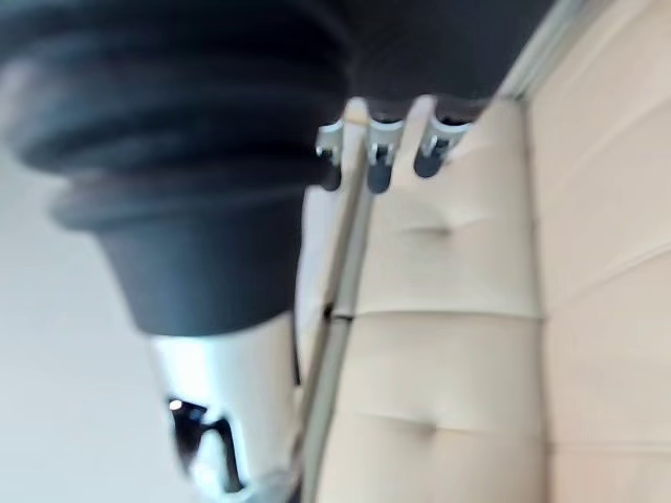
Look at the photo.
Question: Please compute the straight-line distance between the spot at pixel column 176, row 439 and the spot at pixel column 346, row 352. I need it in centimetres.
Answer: 61.2 cm

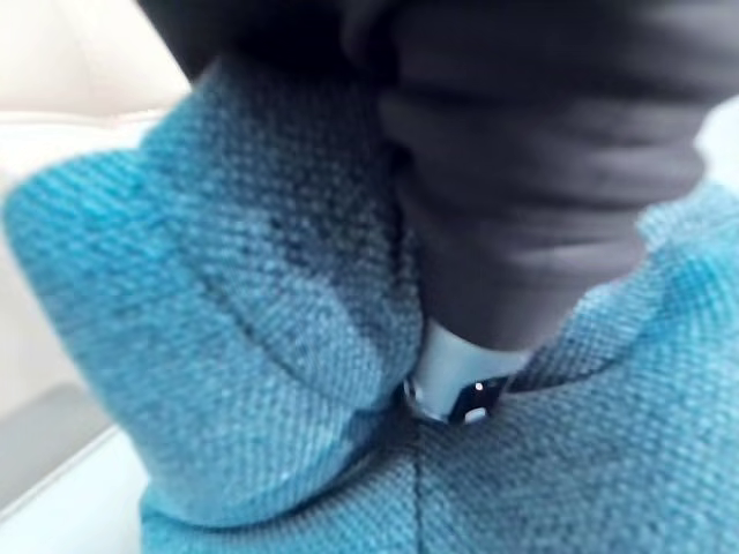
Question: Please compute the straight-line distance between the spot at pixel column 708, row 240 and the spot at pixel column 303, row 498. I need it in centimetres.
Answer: 9.7 cm

